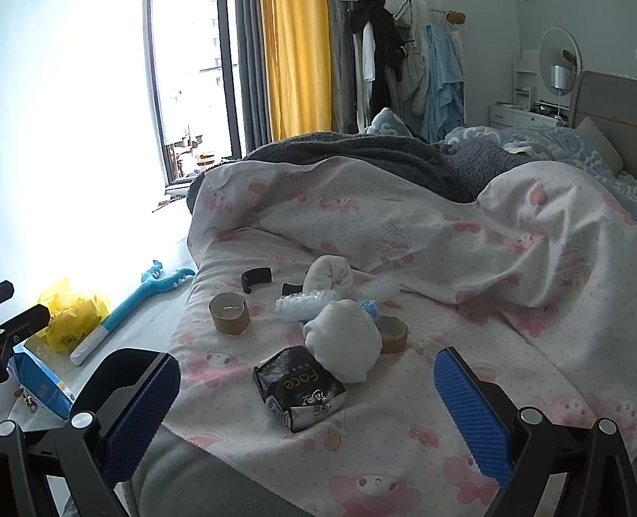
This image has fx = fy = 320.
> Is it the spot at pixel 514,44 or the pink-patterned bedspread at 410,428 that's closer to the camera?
The pink-patterned bedspread at 410,428
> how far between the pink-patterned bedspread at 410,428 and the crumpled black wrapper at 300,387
9.9 centimetres
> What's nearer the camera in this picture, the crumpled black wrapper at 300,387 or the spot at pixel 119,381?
The crumpled black wrapper at 300,387
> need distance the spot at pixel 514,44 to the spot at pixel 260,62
211.6 centimetres
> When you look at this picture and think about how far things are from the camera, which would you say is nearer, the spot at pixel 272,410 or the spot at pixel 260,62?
The spot at pixel 272,410
